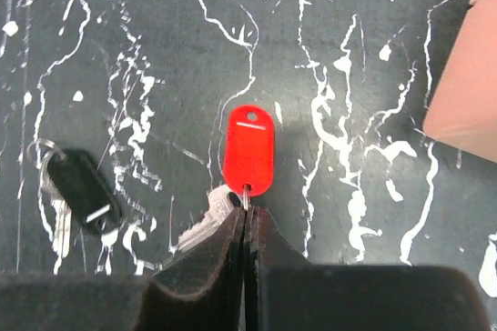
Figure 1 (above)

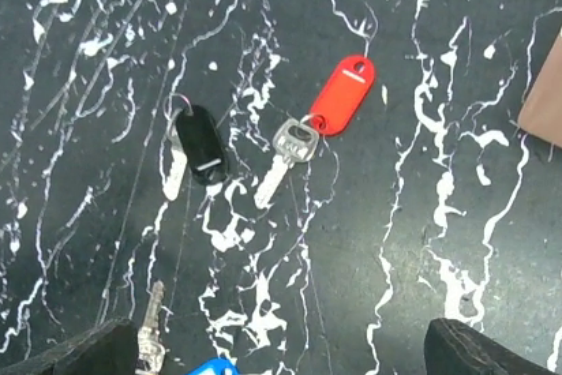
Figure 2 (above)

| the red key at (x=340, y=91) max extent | 5 cm. |
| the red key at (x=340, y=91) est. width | 2 cm. |
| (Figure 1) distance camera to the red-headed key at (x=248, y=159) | 15 cm. |
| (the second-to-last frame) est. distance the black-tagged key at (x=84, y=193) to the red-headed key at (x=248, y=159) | 9 cm. |
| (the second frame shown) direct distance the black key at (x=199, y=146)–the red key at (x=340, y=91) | 8 cm. |
